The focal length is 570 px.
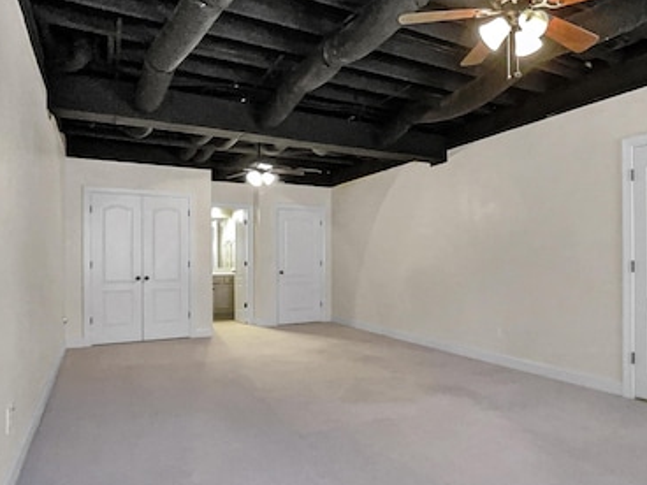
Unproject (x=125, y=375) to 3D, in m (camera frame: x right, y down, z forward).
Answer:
(-1.85, 1.24, 5.93)

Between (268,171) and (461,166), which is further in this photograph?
(268,171)

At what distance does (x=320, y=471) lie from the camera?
3.24m

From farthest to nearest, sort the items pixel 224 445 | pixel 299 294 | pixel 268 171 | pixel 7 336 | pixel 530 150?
pixel 299 294, pixel 268 171, pixel 530 150, pixel 224 445, pixel 7 336

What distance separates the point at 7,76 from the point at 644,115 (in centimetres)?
440

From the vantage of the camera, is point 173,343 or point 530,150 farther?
point 173,343

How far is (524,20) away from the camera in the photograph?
2689mm

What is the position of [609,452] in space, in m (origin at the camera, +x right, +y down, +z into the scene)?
(1.72, 1.25, 3.33)

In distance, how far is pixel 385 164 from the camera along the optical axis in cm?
807

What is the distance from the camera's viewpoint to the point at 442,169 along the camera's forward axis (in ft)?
22.5

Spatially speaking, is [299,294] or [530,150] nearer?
[530,150]

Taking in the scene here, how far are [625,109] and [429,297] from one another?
3.44 metres

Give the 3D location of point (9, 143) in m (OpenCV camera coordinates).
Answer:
(-1.59, -0.53, 3.13)

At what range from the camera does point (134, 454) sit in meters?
3.69

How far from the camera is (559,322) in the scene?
5134mm

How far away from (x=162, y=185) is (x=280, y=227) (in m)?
1.98

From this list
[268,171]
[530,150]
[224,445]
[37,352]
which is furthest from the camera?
[268,171]

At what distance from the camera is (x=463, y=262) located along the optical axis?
6.46 meters

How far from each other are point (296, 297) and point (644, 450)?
6.59 meters

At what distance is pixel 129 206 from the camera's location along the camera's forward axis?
26.0ft

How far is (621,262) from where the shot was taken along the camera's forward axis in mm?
4526

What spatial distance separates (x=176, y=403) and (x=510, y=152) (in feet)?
12.8

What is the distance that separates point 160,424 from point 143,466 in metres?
0.78
